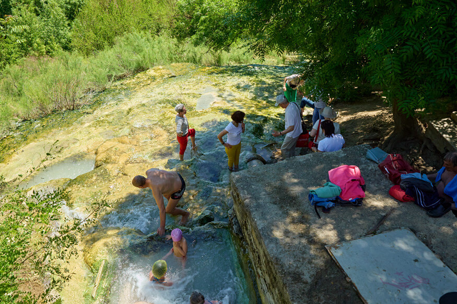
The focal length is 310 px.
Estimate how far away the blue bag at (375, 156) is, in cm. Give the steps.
Opposite edges: (367, 150), (384, 159)
Actual size ≈ 28.2 cm
Size in pixels = √((384 − 367)² + (159 − 150)²) = 19 px
Depth = focal length × actual size / size in pixels = 310 × 28.2 / 19 = 460.1 cm
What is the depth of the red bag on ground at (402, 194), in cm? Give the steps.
Opposite edges: (394, 185), (412, 201)
Actual size ≈ 29.5 cm
Size in pixels = √((412 − 394)² + (201 − 185)²) = 24 px
Depth = focal length × actual size / size in pixels = 310 × 29.5 / 24 = 381.0 cm
